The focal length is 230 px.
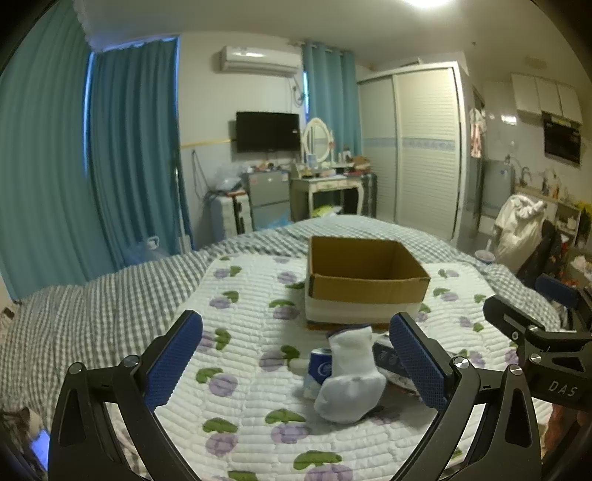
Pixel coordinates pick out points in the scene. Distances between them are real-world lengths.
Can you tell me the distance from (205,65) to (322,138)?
5.137ft

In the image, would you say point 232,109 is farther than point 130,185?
Yes

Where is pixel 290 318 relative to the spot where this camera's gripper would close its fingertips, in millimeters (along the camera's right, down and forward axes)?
(-5, 94, 285)

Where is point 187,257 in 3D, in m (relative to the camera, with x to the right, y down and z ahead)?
(-0.308, 0.024, 0.618)

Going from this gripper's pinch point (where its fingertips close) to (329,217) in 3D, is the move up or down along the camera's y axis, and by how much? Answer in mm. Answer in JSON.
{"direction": "up", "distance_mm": 165}

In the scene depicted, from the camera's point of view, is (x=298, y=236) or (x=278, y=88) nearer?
(x=298, y=236)

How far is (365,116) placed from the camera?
2.560 meters

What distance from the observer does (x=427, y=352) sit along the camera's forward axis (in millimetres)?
70

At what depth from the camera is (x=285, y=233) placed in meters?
0.797

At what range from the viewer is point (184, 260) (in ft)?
1.965

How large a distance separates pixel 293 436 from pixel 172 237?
219.4 cm

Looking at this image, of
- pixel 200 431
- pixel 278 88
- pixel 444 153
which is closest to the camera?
pixel 200 431

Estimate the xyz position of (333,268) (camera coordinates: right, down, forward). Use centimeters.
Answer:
(9.3, 4.6, 52.5)

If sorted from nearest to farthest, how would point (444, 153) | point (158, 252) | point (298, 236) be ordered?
point (298, 236) → point (158, 252) → point (444, 153)

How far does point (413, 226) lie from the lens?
2.443m

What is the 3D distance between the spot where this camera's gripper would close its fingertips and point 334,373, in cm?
16.1

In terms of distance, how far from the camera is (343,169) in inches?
96.20

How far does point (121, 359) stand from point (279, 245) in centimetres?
51.8

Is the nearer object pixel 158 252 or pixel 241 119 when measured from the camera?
pixel 158 252

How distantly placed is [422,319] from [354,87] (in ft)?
10.166

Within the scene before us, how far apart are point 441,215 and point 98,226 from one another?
11.197 ft

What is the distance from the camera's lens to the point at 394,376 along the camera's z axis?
0.221 m

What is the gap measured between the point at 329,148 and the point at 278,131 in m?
0.689

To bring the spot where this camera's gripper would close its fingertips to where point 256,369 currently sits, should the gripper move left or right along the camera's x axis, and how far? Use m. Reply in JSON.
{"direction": "left", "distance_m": 0.058}

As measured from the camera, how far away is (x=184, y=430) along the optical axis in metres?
0.207

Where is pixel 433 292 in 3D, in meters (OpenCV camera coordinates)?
(0.331, 0.103, 0.458)

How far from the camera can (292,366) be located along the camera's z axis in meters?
0.324
